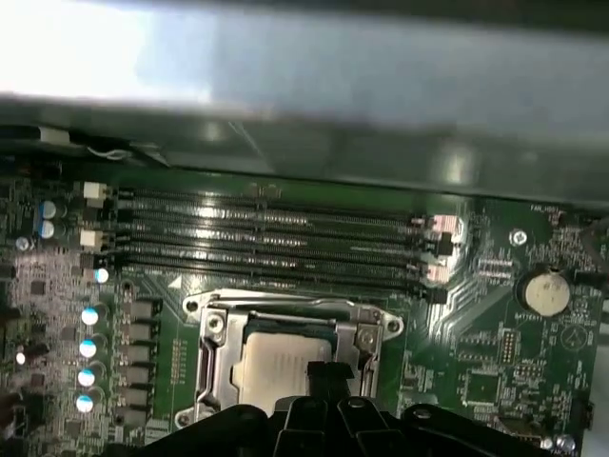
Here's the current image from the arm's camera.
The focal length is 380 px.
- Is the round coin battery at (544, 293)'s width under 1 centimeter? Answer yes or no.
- no
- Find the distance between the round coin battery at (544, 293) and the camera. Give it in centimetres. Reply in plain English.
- 17.0 centimeters or so.
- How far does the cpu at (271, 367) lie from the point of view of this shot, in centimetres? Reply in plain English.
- Maybe 17.3 centimeters.
